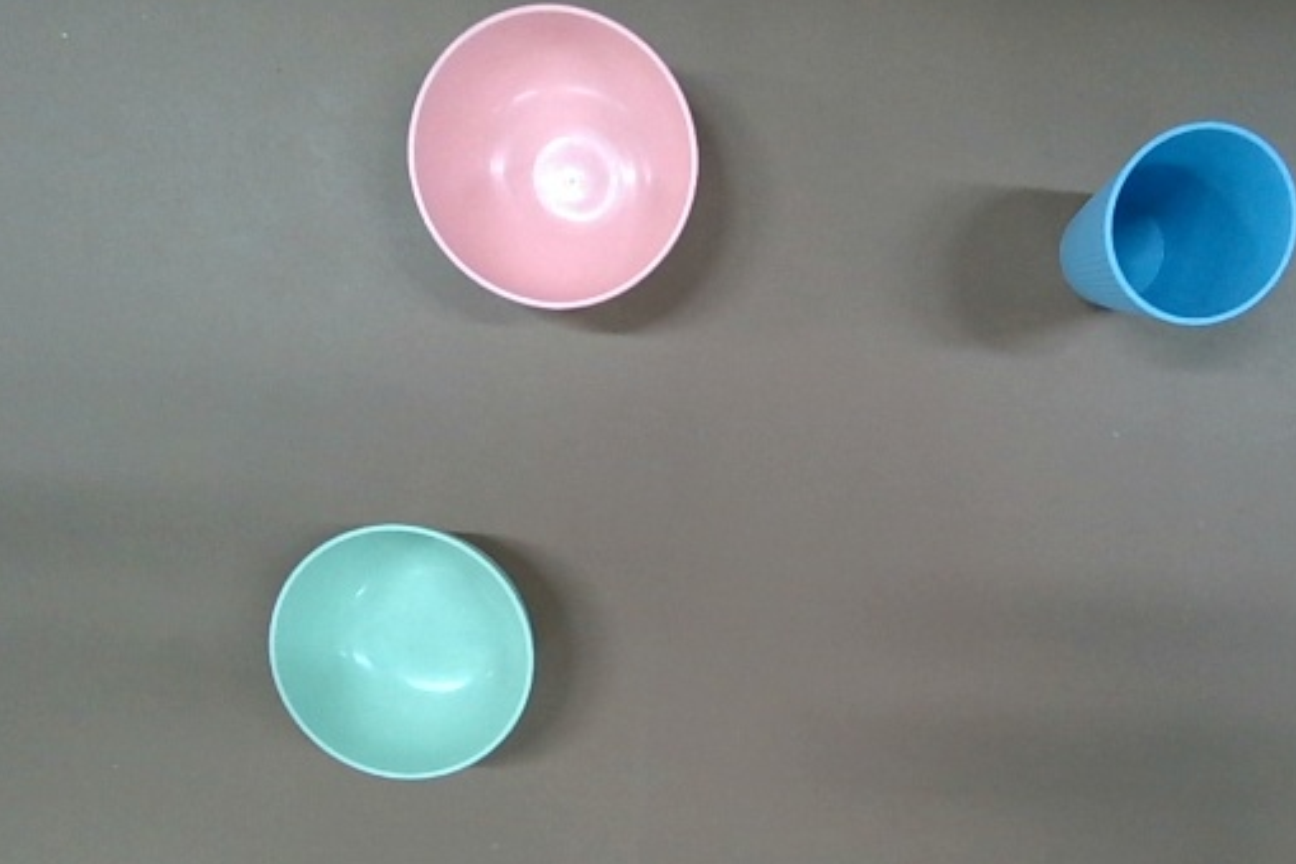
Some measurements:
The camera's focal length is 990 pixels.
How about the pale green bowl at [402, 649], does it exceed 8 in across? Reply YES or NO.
NO.
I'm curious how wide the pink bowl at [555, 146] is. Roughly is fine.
5 in.
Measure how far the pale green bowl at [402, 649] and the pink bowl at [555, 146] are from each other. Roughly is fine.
11 in.
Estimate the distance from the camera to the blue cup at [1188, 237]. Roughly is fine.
19 in.
